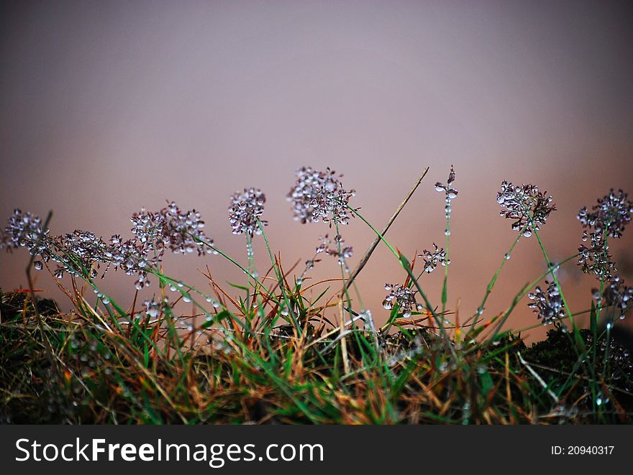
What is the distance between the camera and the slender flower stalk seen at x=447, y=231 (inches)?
8.9 inches
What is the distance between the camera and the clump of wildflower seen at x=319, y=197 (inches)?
9.3 inches
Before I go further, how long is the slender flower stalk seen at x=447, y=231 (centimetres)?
5.2 centimetres
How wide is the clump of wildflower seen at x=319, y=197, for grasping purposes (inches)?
0.9 inches
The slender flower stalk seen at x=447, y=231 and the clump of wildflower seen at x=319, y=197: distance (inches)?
1.9 inches
